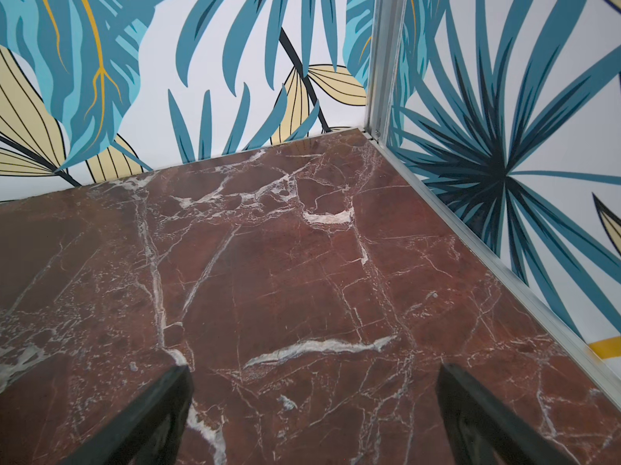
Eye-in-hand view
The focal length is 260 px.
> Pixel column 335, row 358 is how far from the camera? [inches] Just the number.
8.7
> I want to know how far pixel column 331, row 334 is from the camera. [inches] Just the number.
9.2
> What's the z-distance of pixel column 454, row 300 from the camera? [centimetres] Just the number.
25.0
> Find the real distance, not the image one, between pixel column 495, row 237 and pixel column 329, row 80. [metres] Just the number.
0.348
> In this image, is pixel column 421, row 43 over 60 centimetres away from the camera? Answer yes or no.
No.
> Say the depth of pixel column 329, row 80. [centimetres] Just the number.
45.5
